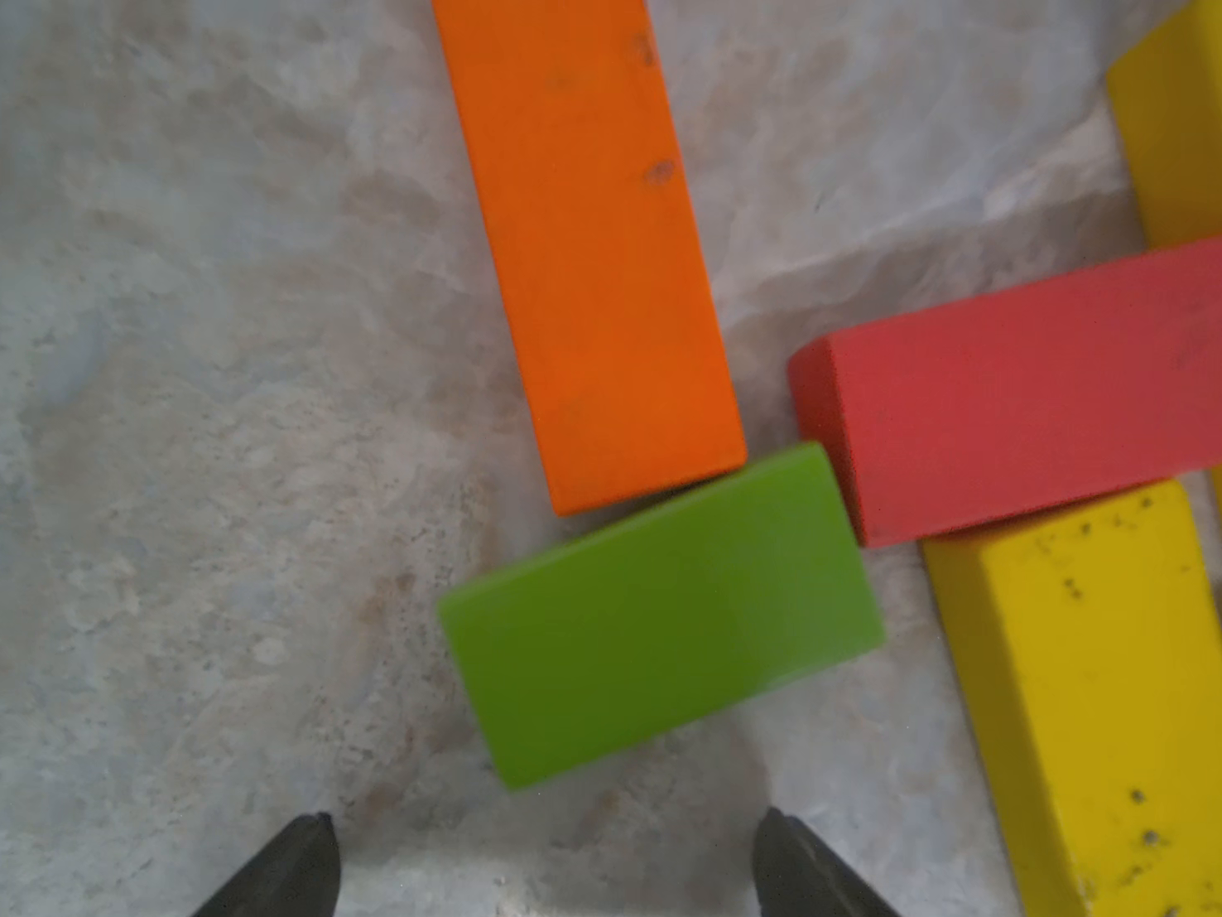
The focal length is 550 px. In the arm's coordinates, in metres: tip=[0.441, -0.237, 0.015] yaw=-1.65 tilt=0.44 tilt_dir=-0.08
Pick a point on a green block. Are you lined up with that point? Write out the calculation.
Green block: at (717, 595)
Spot straight below the gripper: (549, 834)
Gap right in the image: about 0.023 m
Gap up in the image: about 0.041 m
Image right, in the arm's axes = (cos(yaw), sin(yaw)) = (cos(-1.65), sin(-1.65)) = (-0.079, -0.997)
Image up, in the arm's axes = (-sin(yaw), cos(yaw)) = (0.997, -0.079)
Move = gap right * image right + gap up * image up = 0.023 * (-0.079, -0.997) + 0.041 * (0.997, -0.079) = (0.039, -0.026) m
Target = tip + move = (0.441, -0.237) + (0.039, -0.026) = (0.480, -0.263) m
Length of the move = sqrt(0.039^2 + (-0.026)^2) = 0.047 m
Lined up (within 0.02 m)? 0.047 >= 0.02, so no
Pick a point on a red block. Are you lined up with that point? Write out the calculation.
Red block: at (1093, 381)
Spot straight below the gripper: (549, 834)
Gap right in the image: about 0.075 m
Gap up in the image: about 0.069 m
Image right, in the arm's axes = (cos(yaw), sin(yaw)) = (cos(-1.65), sin(-1.65)) = (-0.079, -0.997)
Image up, in the arm's axes = (-sin(yaw), cos(yaw)) = (0.997, -0.079)
Move = gap right * image right + gap up * image up = 0.075 * (-0.079, -0.997) + 0.069 * (0.997, -0.079) = (0.063, -0.080) m
Target = tip + move = (0.441, -0.237) + (0.063, -0.080) = (0.504, -0.317) m
Length of the move = sqrt(0.063^2 + (-0.080)^2) = 0.102 m
Lined up (within 0.02 m)? 0.102 >= 0.02, so no
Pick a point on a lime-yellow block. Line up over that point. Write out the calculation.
Lime-yellow block: at (1070, 595)
Spot straight below the gripper: (549, 834)
Gap right in the image: about 0.075 m
Gap up in the image: about 0.041 m
Image right, in the arm's axes = (cos(yaw), sin(yaw)) = (cos(-1.65), sin(-1.65)) = (-0.079, -0.997)
Image up, in the arm's axes = (-sin(yaw), cos(yaw)) = (0.997, -0.079)
Move = gap right * image right + gap up * image up = 0.075 * (-0.079, -0.997) + 0.041 * (0.997, -0.079) = (0.035, -0.078) m
Target = tip + move = (0.441, -0.237) + (0.035, -0.078) = (0.476, -0.315) m
Length of the move = sqrt(0.035^2 + (-0.078)^2) = 0.085 m
Already lined up (within 0.02 m)? 0.085 >= 0.02, so no
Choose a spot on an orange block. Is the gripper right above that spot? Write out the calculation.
Orange block: at (557, 80)
Spot straight below the gripper: (549, 834)
Gap right in the image: about 0.002 m
Gap up in the image: about 0.107 m
Image right, in the arm's axes = (cos(yaw), sin(yaw)) = (cos(-1.65), sin(-1.65)) = (-0.079, -0.997)
Image up, in the arm's axes = (-sin(yaw), cos(yaw)) = (0.997, -0.079)
Move = gap right * image right + gap up * image up = 0.002 * (-0.079, -0.997) + 0.107 * (0.997, -0.079) = (0.107, -0.010) m
Target = tip + move = (0.441, -0.237) + (0.107, -0.010) = (0.548, -0.247) m
Length of the move = sqrt(0.107^2 + (-0.010)^2) = 0.107 m
Lined up (within 0.02 m)? 0.107 >= 0.02, so no
